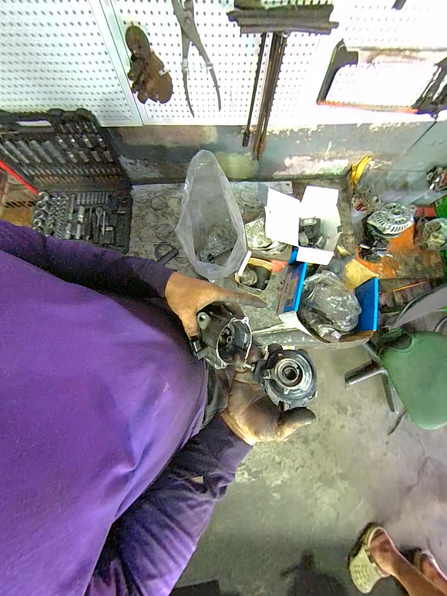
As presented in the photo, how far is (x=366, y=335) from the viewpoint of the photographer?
2.235 feet

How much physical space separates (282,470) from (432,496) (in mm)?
870

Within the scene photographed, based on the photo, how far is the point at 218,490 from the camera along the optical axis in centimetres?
29.0

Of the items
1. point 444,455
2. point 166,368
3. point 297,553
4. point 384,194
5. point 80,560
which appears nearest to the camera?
point 80,560

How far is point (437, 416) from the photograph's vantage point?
3.243 feet

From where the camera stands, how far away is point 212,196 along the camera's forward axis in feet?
2.15

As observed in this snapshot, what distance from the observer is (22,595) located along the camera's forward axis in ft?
0.40

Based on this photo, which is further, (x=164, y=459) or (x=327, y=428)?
(x=327, y=428)

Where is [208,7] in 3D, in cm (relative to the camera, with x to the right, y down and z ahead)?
(-3.1, -60.6, 43.3)

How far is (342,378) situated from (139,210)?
1488mm

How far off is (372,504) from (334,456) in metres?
0.42

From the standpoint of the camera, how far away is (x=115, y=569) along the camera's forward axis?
0.23m

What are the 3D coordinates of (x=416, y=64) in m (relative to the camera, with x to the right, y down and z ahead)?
(0.494, -0.597, 0.531)

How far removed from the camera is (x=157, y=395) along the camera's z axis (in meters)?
0.25

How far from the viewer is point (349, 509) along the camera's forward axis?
1278 millimetres

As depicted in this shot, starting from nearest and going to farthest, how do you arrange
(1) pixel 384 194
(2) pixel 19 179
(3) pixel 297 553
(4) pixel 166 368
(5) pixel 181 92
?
(4) pixel 166 368 < (5) pixel 181 92 < (2) pixel 19 179 < (1) pixel 384 194 < (3) pixel 297 553

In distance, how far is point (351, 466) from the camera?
129.5cm

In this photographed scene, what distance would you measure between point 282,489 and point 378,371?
2.886 feet

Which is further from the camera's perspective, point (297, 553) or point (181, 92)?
point (297, 553)

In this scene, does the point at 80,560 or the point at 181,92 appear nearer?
the point at 80,560

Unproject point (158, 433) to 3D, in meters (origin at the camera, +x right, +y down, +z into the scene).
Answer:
(-0.082, 0.169, 0.259)

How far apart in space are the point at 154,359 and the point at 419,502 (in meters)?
1.88

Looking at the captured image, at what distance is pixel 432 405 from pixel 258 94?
4.904 feet
